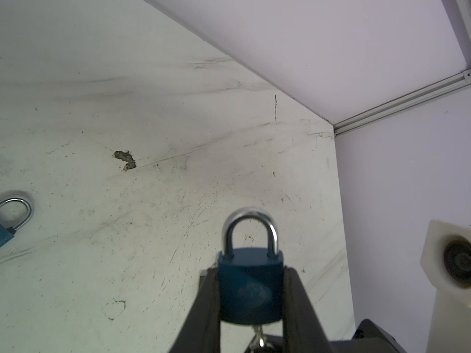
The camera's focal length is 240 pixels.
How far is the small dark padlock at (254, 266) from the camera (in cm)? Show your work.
Physical size ≈ 2.4 cm
Edges: (218, 266), (283, 266)
Size in pixels = 283 − 218 = 65 px
Depth = focal length × physical size ÷ size in pixels = 240 × 2.4 ÷ 65 = 8.9 cm
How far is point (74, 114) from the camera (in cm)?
30.8
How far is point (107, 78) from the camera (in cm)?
34.8
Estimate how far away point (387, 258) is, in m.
0.64
